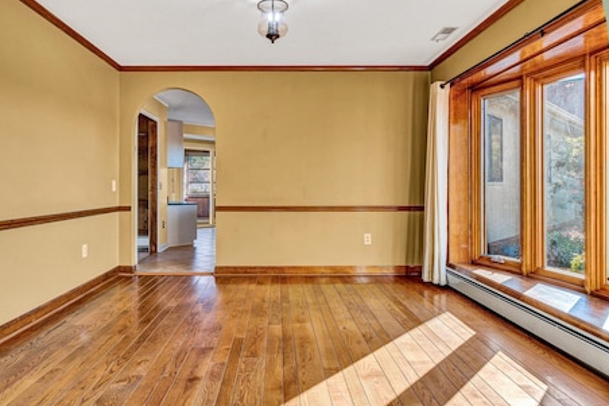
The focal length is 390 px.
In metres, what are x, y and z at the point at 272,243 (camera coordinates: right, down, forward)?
(-0.37, 0.45, 4.38)

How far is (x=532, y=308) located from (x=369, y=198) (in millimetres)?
2013

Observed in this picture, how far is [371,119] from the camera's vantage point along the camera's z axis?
440 centimetres

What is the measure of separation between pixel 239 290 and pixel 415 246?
2.06 m

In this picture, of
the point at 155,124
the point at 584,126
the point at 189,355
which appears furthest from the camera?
the point at 155,124

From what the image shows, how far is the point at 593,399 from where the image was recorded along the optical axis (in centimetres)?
199

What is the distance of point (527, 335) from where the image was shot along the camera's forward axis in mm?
2782

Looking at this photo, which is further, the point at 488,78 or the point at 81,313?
the point at 488,78

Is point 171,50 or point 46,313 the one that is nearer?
point 46,313

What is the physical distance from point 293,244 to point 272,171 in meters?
0.85

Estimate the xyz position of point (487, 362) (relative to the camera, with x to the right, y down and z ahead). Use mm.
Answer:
(1042, 912, 2366)

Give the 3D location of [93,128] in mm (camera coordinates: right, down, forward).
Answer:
(-2066, -725, 3600)

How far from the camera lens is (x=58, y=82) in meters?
2.97

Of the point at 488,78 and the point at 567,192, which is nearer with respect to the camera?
the point at 567,192

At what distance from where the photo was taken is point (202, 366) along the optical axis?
2198 millimetres

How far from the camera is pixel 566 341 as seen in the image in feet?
8.10

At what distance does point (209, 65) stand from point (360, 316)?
3008mm

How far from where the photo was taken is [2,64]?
2339 mm

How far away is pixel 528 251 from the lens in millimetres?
3388

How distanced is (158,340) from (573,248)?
3.05 m

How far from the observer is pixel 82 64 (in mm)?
3367

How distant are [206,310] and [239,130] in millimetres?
2060

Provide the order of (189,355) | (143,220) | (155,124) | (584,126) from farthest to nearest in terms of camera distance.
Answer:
(143,220) → (155,124) → (584,126) → (189,355)
